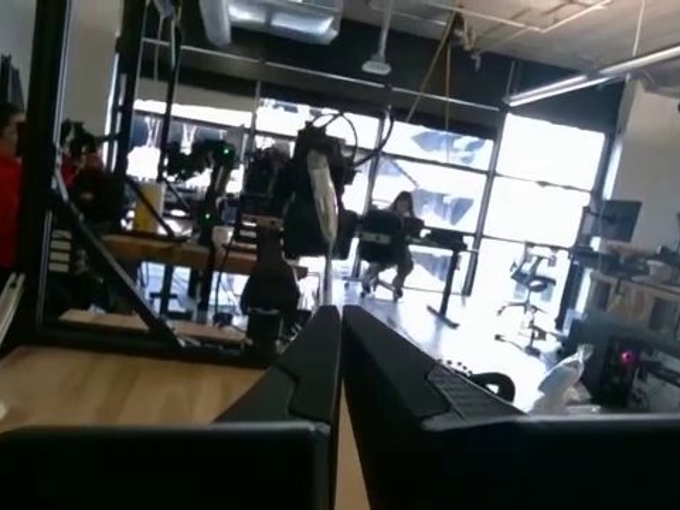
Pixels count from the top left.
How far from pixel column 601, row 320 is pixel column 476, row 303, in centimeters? Roughly 166.5 centimeters.
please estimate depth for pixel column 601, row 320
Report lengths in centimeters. Estimated at 327.8 centimeters.
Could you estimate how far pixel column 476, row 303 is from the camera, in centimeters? Maybe 490.0 centimeters.
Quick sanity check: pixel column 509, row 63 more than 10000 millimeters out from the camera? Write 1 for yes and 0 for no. 0
